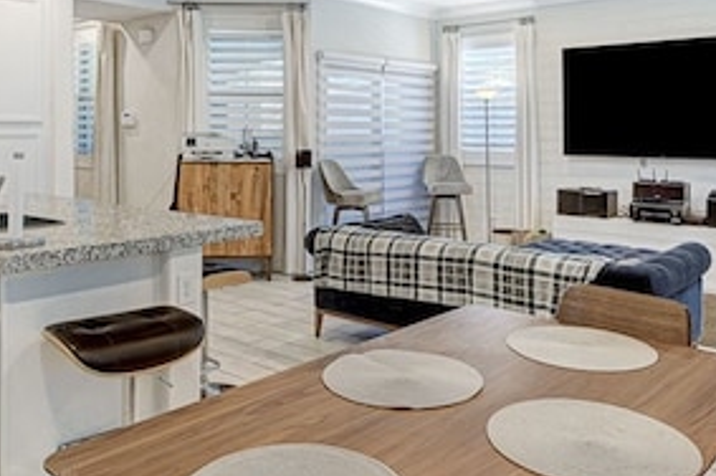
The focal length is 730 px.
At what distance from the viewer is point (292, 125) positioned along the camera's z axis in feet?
21.4

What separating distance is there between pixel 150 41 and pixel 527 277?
14.5 ft

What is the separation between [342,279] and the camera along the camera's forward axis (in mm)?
4438

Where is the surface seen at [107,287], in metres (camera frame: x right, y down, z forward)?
(-0.95, 0.17, 2.75)

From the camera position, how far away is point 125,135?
694 cm

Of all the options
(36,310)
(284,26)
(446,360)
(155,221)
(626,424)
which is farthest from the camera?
(284,26)

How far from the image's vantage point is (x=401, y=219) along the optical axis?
494cm

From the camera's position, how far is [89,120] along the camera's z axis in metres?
7.37

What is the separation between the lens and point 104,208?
355 cm

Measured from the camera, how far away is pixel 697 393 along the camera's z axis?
1761mm

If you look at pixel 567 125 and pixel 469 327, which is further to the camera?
pixel 567 125

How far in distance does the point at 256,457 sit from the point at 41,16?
16.1 ft

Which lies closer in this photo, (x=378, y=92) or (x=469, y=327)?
(x=469, y=327)

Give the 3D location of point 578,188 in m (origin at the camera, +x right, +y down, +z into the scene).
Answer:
(2.15, -0.52, 7.25)

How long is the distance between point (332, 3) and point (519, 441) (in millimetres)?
5959

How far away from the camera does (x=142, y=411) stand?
2.87 metres

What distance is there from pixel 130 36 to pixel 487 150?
3.93 metres

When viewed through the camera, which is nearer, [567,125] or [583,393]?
[583,393]

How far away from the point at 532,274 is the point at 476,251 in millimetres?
345

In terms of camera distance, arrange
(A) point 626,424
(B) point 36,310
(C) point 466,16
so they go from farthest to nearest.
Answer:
1. (C) point 466,16
2. (B) point 36,310
3. (A) point 626,424

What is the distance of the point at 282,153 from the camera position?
661 cm

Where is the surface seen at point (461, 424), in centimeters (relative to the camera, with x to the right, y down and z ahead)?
(21, 36, 155)

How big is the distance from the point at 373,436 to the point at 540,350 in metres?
0.72
